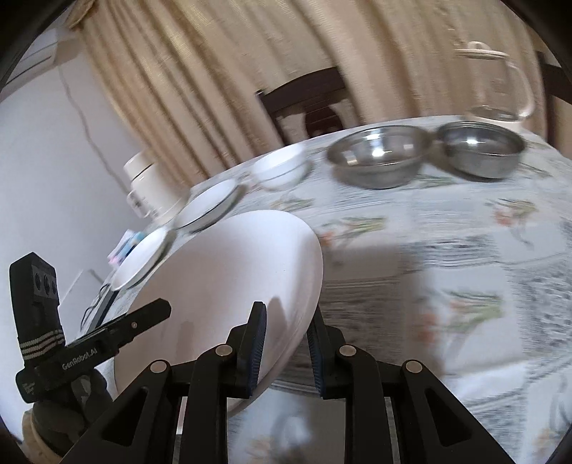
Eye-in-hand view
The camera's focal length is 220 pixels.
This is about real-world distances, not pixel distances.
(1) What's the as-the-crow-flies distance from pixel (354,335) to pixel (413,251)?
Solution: 94 millimetres
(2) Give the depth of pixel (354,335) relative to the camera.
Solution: About 149 millimetres.
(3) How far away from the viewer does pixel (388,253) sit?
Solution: Around 188 millimetres.
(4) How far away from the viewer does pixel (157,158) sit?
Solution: 1044 millimetres or so.
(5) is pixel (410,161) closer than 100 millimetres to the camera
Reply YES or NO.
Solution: NO.
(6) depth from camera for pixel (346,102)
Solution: Roughly 666 millimetres from the viewpoint.
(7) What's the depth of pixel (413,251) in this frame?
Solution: Roughly 176 millimetres from the viewpoint.
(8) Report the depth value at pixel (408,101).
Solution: Around 515 millimetres.
